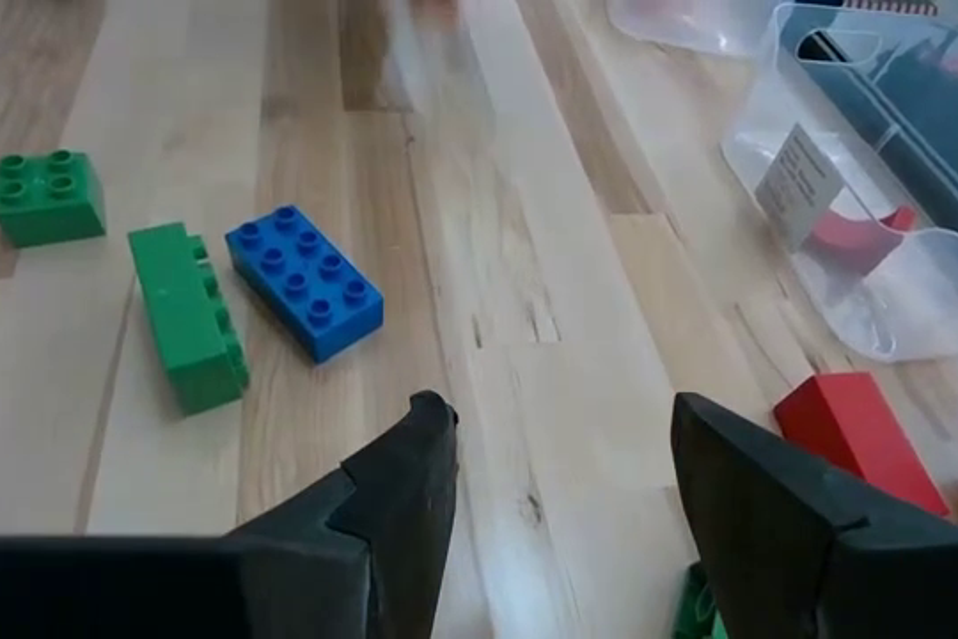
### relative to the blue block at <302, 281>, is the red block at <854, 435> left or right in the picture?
Right

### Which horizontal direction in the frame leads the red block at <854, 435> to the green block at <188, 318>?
Left

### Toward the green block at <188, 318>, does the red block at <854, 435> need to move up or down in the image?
Up

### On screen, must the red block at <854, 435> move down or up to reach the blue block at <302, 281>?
Up

